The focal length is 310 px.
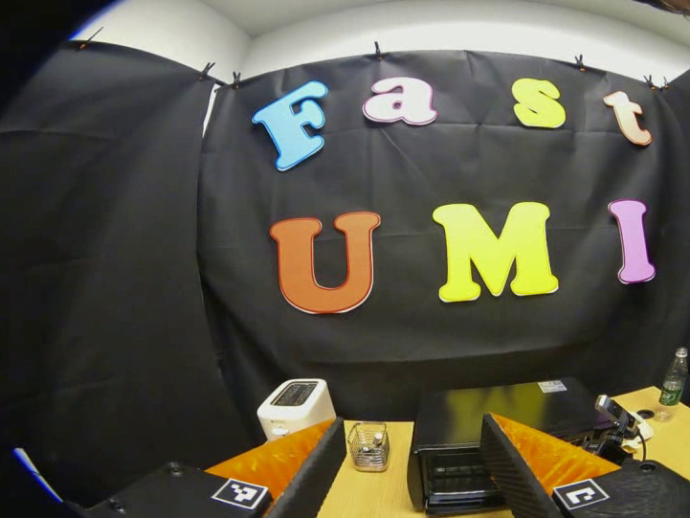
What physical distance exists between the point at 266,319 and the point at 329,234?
0.326 metres

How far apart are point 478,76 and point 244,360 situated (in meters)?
1.297

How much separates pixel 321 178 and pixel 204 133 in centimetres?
50.2

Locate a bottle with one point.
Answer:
[674, 379]

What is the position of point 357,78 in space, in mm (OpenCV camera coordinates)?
(-5, -719, 899)

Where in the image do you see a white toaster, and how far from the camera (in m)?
(296,407), 0.543 m

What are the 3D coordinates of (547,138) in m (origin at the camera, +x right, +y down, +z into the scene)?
(0.580, -0.446, 0.714)

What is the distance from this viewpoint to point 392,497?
15.21 inches

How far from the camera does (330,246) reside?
829 mm

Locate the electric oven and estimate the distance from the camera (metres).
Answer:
(453, 427), 0.369 metres

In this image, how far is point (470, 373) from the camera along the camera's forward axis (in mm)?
701

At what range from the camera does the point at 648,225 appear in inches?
23.06

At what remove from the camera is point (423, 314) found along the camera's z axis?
2.454ft

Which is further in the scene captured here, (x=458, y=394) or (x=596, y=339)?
(x=596, y=339)

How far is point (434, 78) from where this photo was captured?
83.0 centimetres

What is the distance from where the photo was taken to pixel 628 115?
610 millimetres

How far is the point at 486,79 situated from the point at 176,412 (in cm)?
148.7

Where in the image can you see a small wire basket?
(368,446)

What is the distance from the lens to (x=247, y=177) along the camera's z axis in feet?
3.004

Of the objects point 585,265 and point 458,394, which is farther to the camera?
point 585,265

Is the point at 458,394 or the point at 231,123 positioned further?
the point at 231,123
